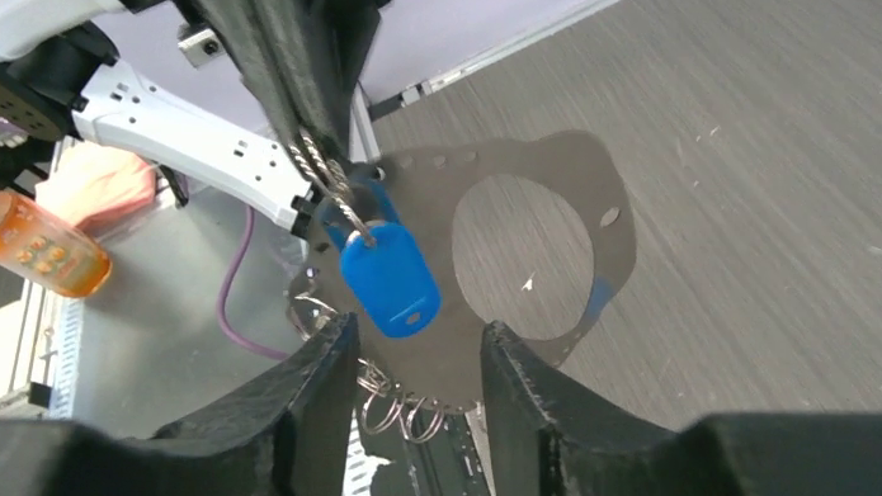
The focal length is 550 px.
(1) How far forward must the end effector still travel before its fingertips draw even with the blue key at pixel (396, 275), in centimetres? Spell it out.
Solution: one centimetre
